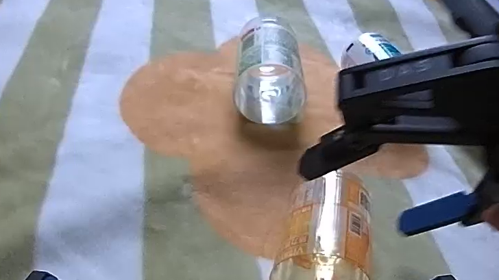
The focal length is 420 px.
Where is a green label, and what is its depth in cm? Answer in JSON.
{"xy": [269, 77], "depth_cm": 37.8}
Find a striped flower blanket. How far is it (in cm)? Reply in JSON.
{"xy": [80, 163], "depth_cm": 32.5}
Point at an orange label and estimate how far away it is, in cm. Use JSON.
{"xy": [325, 253], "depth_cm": 23.3}
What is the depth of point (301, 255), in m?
0.244
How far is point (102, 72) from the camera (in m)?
0.410
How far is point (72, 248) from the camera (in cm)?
27.3
